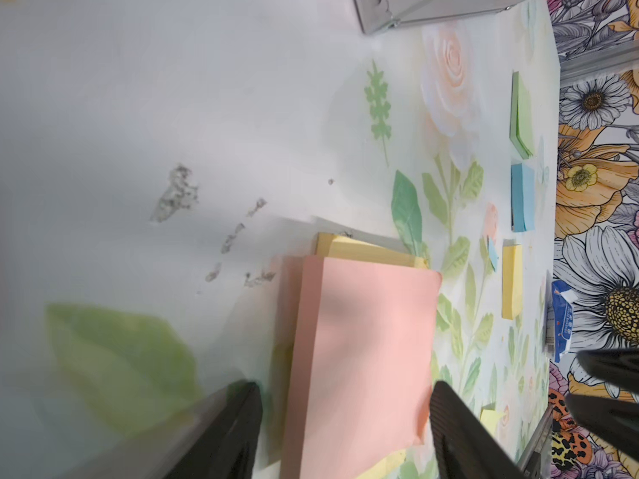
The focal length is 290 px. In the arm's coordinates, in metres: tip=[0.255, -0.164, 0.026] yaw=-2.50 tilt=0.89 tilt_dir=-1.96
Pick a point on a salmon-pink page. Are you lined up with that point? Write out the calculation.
Salmon-pink page: pixel (361, 373)
Spot straight below the gripper: (342, 394)
Offset right in the image: about 0.010 m
Offset up in the image: about 0.004 m
Image right, in the arm's axes = (cos(yaw), sin(yaw)) = (cos(-2.50), sin(-2.50)) = (-0.801, -0.598)
Image up, in the arm's axes = (-sin(yaw), cos(yaw)) = (0.598, -0.801)
Move = offset right * image right + offset up * image up = 0.010 * (-0.801, -0.598) + 0.004 * (0.598, -0.801) = (-0.006, -0.009) m
New position = tip + move = (0.255, -0.164) + (-0.006, -0.009) = (0.249, -0.173) m
Distance to move = sqrt((-0.006)^2 + (-0.009)^2) = 0.011 m
Lined up (within 0.02 m)? 0.011 < 0.02, so yes
